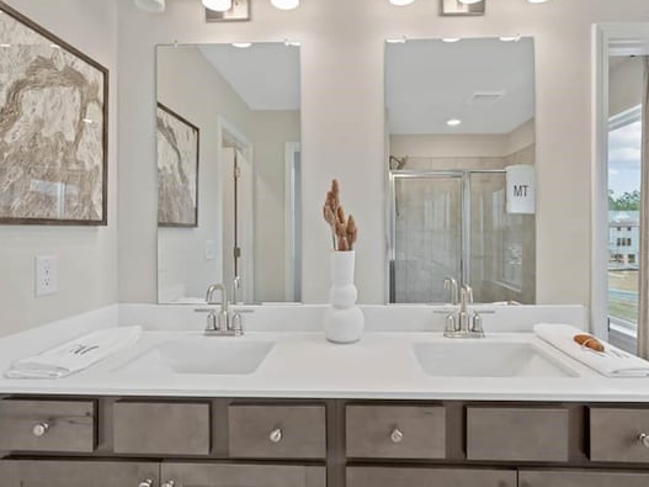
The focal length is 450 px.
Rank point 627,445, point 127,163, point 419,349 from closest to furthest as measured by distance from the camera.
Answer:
1. point 627,445
2. point 419,349
3. point 127,163

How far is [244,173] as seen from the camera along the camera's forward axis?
1862 mm

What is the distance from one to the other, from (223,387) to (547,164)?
4.72 feet

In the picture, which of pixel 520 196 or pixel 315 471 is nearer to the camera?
pixel 315 471

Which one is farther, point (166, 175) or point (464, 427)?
point (166, 175)

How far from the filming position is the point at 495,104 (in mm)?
1738

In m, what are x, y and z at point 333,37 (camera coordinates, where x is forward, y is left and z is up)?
(1.79, -0.04, 0.82)

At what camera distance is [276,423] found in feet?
3.70

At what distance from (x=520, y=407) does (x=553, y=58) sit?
53.4 inches

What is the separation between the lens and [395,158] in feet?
5.86

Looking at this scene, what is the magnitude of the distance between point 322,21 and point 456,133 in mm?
694

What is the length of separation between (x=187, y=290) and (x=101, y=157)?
1.95 ft

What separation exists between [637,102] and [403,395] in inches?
87.4

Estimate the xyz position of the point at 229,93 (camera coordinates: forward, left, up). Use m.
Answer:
(1.86, 0.38, 0.61)

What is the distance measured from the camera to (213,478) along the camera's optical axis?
1.14 metres

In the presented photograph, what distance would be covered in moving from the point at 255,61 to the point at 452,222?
102 cm

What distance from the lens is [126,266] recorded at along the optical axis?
1.86 metres

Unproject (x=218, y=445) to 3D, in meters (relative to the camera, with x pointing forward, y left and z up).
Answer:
(1.15, 0.27, -0.51)

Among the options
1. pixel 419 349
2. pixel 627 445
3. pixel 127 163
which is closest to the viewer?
pixel 627 445

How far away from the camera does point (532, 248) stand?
5.70 feet

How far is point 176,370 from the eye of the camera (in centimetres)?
163

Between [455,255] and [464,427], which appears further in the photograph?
[455,255]

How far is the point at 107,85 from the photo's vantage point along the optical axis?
175 cm
